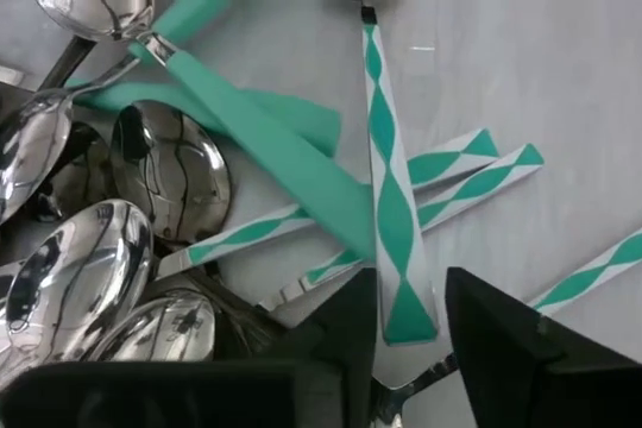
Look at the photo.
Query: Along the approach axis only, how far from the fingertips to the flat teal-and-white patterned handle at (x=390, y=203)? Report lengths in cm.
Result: About 1.0 centimetres.
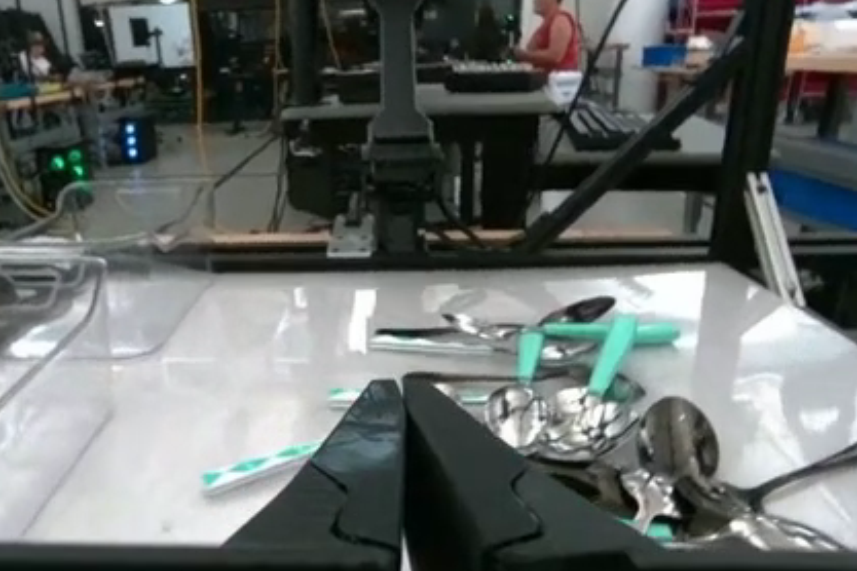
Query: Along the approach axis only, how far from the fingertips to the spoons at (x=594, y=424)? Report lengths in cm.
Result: About 28.5 centimetres.
